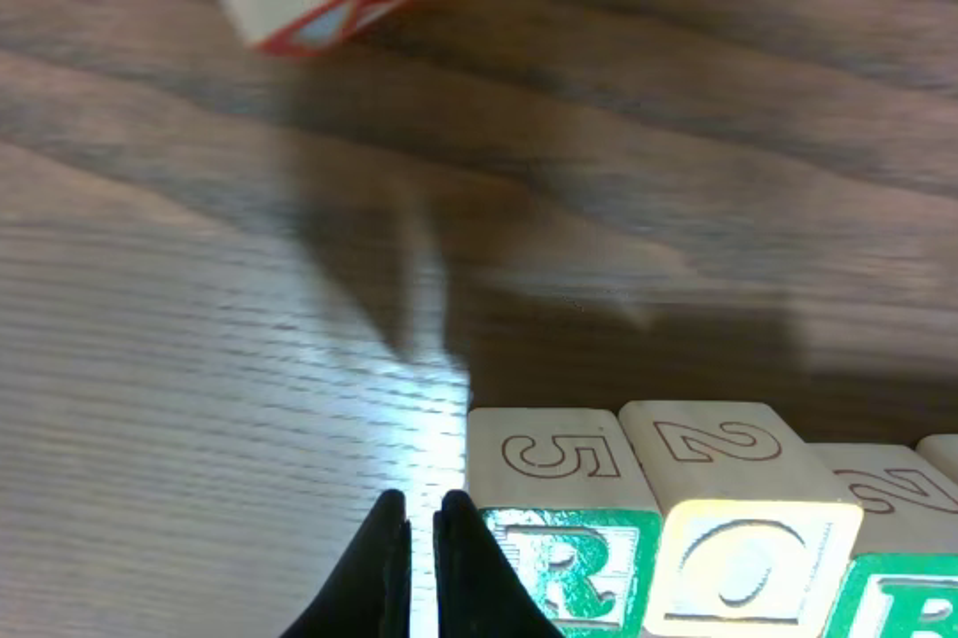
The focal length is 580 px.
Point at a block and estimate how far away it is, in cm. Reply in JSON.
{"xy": [761, 514], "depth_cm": 8.8}
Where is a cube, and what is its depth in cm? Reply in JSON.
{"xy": [912, 583], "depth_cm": 9.1}
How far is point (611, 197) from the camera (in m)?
0.10
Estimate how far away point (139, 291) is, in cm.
11.2
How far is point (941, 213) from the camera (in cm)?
9.9
